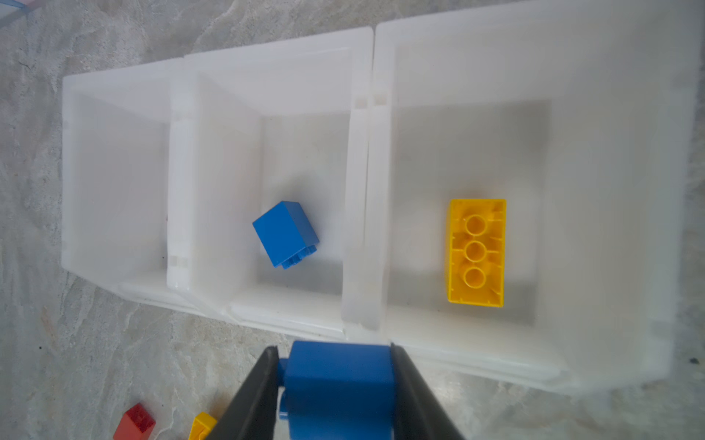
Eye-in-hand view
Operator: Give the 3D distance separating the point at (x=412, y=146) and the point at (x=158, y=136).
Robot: Estimated: 25.4 cm.
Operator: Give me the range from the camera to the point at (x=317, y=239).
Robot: Maybe 20.9 cm.
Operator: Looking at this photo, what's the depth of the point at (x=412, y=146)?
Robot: It's about 19.1 cm away.
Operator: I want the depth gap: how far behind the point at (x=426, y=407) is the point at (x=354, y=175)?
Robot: Roughly 6.4 cm.
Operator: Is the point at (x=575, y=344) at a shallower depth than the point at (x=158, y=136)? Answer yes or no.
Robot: yes
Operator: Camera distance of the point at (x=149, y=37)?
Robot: It's roughly 27.0 cm from the lens.
